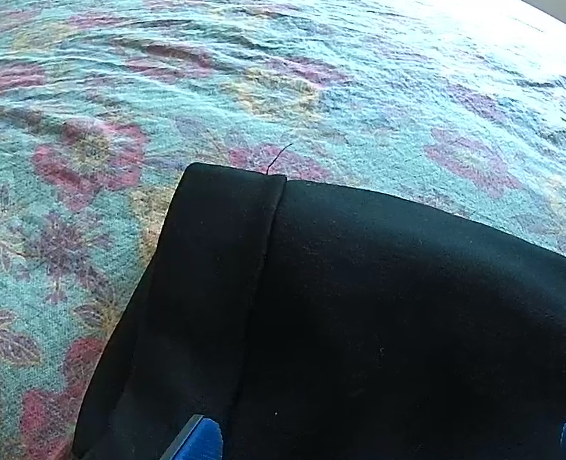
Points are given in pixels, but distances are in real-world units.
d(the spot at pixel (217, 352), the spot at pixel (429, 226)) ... 0.094m
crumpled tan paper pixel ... not visible
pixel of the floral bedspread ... (320, 43)
